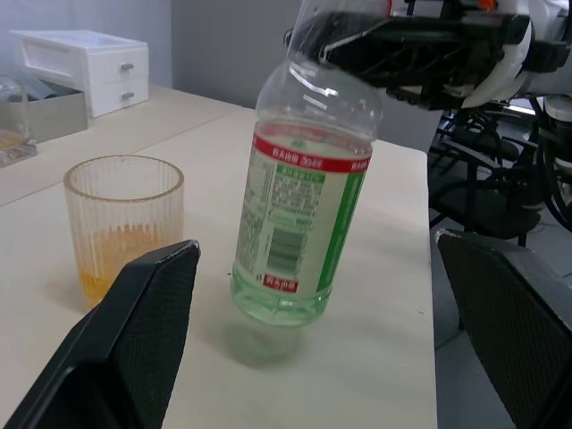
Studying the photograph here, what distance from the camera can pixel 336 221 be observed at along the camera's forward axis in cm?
18.7

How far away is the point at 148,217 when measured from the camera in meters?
0.205

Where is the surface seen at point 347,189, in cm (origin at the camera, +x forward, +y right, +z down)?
(18.0, 3.1, -1.3)

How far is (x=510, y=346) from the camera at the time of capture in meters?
0.069

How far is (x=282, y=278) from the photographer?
0.647 feet

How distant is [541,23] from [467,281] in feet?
0.614

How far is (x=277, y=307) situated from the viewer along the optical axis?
207mm

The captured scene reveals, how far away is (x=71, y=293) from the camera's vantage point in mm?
250

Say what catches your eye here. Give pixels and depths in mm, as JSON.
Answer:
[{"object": "bottle", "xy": [298, 215], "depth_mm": 180}]

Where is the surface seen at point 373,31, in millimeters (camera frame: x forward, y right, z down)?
(146, 36, -75)

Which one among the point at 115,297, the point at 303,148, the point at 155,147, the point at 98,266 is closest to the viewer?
the point at 115,297

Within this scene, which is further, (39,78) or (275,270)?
(39,78)

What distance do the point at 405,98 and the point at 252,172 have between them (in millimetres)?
95

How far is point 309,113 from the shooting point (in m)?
0.163

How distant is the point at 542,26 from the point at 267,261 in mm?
198

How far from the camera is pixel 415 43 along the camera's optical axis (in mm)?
152

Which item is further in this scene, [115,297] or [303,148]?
[303,148]
